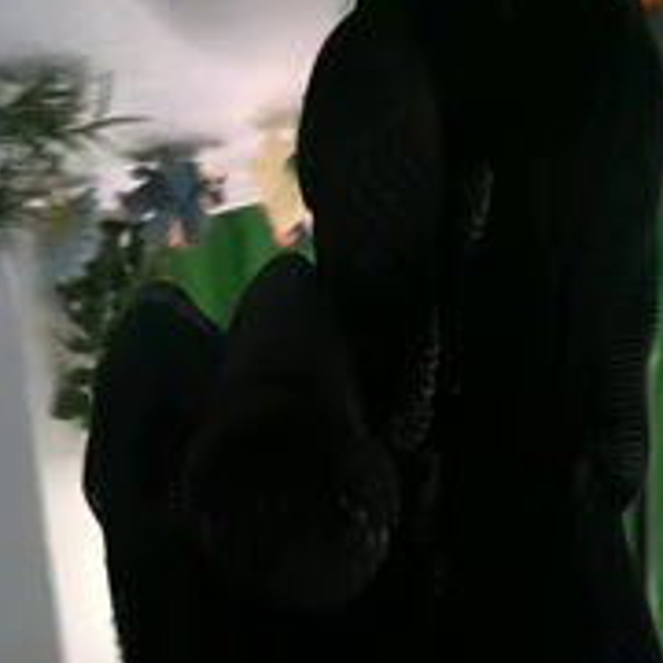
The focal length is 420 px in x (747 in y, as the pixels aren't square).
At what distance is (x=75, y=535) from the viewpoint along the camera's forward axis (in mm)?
3135

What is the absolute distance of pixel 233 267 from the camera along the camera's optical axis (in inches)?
61.00

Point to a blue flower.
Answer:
(174, 193)

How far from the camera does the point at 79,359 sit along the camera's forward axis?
3.053m

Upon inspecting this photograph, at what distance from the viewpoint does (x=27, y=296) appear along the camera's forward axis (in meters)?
2.794

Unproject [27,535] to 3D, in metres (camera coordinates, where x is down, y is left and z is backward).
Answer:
(0.785, 2.071, -2.908)

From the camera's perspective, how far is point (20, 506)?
289.3 cm

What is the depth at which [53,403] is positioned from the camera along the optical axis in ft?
9.739

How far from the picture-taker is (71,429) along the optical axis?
3.105 meters

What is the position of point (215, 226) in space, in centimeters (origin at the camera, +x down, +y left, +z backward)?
(-21.5, 42.1, -153.1)

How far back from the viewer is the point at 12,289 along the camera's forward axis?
2754 millimetres
